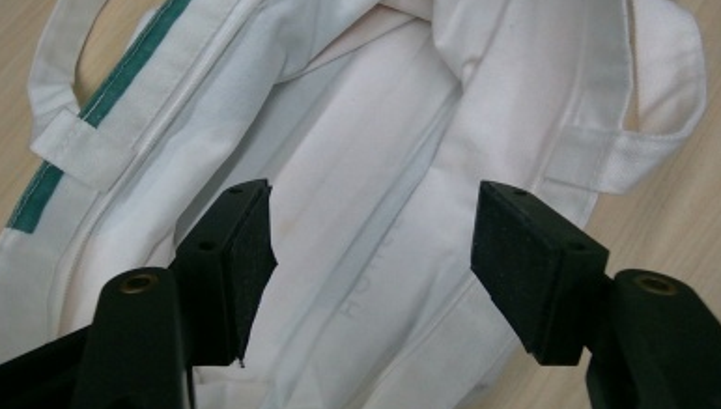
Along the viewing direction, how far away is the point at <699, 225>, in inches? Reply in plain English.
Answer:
The point at <699, 225> lies at roughly 7.8 inches from the camera.
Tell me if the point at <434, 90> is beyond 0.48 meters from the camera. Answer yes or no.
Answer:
No.
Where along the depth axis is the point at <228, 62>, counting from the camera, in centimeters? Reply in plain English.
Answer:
The camera sees the point at <228, 62> at a depth of 19.8 centimeters.
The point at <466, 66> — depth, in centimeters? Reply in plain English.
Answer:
The point at <466, 66> has a depth from the camera of 20.7 centimeters.
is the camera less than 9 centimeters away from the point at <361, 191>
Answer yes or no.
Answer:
No.
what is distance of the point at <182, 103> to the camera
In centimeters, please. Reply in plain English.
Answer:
The camera sees the point at <182, 103> at a depth of 19.6 centimeters.
